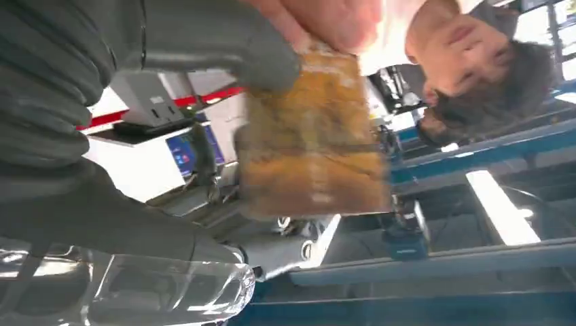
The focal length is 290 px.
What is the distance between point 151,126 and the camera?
4.466 ft

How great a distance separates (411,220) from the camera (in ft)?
6.99
